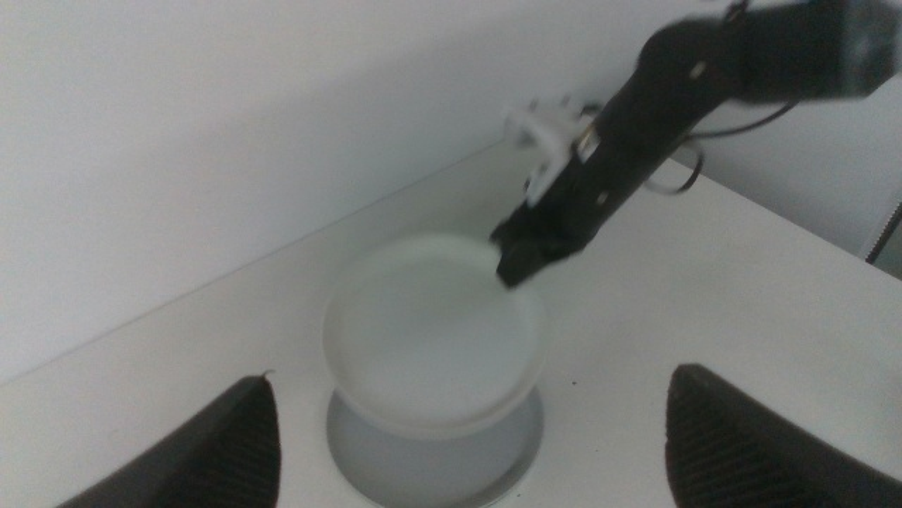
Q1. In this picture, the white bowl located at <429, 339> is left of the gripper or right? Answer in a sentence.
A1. To grasp the white bowl located at <429, 339>, the jaws have to slide left.

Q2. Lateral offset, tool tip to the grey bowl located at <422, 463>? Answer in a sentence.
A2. The TCP must translate sideways to align with the grey bowl located at <422, 463>, by 3 cm to the left.

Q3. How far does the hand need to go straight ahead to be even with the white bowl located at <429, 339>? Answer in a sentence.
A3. Measured along the approach axis, the fingertips are short of the white bowl located at <429, 339> by 37 cm.

